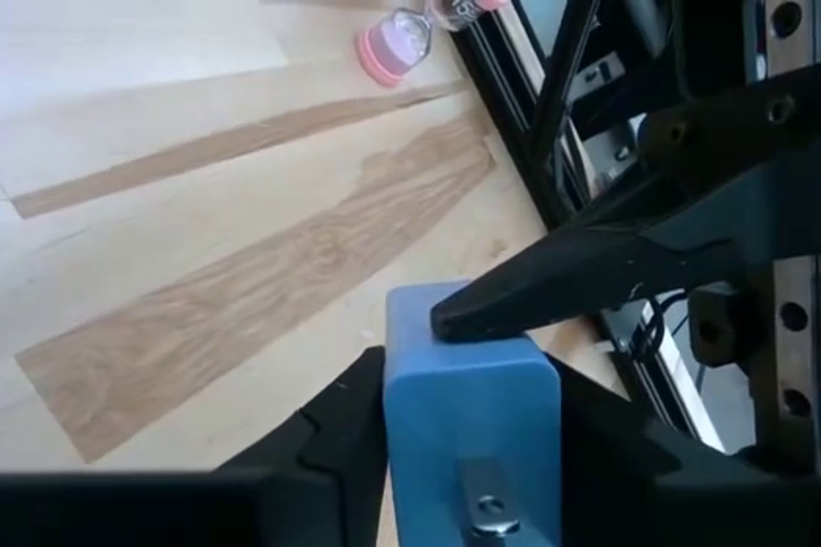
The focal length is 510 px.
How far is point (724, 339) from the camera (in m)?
0.128
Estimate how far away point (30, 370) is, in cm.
17.6
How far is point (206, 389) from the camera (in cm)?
21.8
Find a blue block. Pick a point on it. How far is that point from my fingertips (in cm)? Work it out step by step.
Where the fingertips would meet: at (460, 370), depth ≈ 10.9 cm
Blue block: at (470, 394), depth ≈ 7.8 cm
Forward = object depth - fingertip depth = 7.8 - 10.9 = -3.1 cm
Right of the fingertips ≈ -0.1 cm
Down from the fingertips ≈ -0.2 cm
Distance = sqrt(forward^2 + right^2 + down^2) = sqrt((-3.1)^2 + (-0.1)^2 + (-0.2)^2) = 3.1 cm
